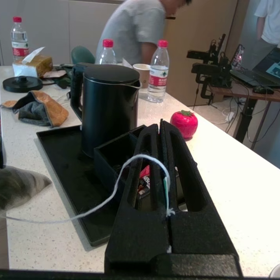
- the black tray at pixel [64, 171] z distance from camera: 51.8 centimetres
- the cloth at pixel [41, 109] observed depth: 69.8 centimetres
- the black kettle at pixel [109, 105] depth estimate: 50.7 centimetres
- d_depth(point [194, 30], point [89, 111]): 211.9 centimetres
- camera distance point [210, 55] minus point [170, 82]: -120.7 centimetres
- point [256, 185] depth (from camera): 53.6 centimetres
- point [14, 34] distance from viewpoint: 99.6 centimetres
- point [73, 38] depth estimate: 204.6 centimetres
